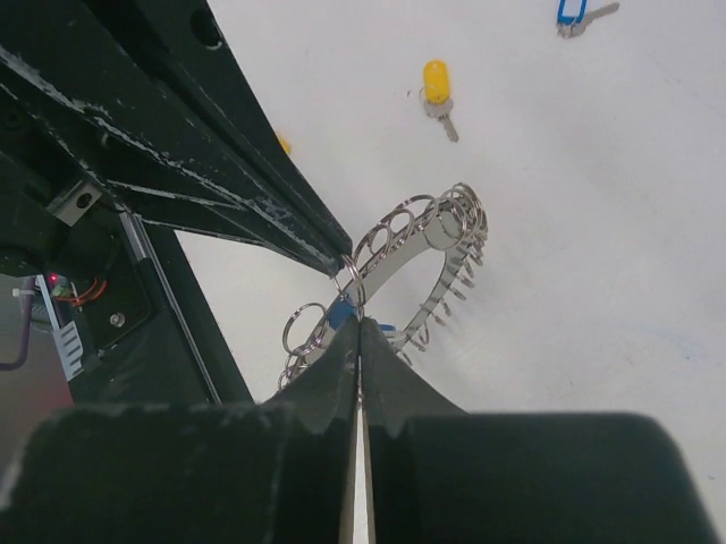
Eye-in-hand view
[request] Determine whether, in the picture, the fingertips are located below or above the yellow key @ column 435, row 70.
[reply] below
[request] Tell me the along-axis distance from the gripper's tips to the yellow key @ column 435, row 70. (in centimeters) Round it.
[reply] 33 cm
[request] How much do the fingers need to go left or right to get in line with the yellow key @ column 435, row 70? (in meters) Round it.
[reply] right 0.07 m
